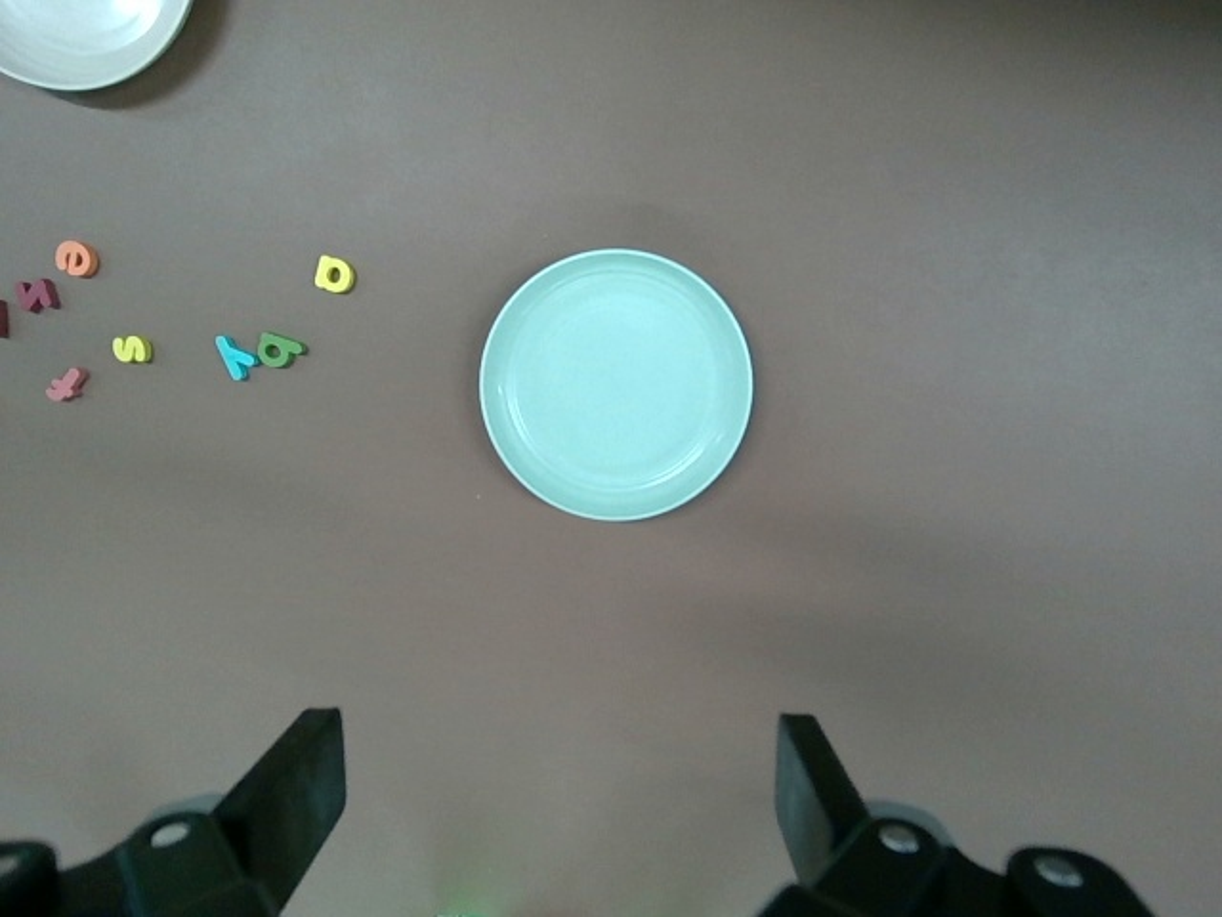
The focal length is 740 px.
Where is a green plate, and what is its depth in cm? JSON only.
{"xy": [615, 383], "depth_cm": 55.8}
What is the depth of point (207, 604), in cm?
61.5
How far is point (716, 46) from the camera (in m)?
0.511
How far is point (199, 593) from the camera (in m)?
0.613
